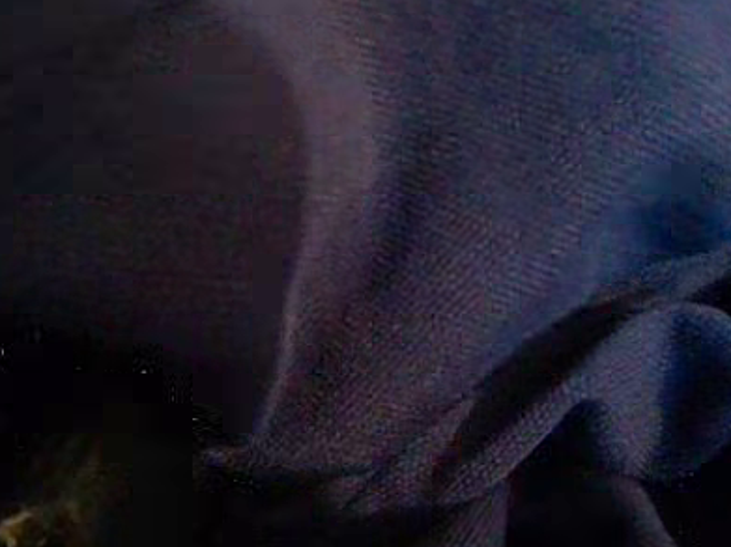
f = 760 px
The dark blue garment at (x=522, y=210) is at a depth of 7 cm.
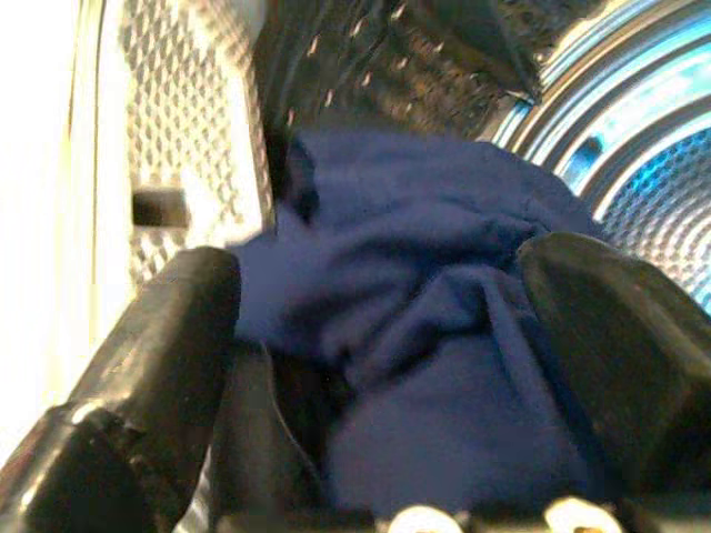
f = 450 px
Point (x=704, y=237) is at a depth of 44 cm.
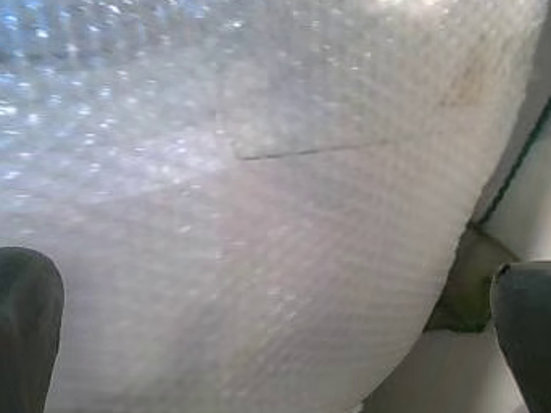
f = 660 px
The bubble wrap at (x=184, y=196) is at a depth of 24 cm.
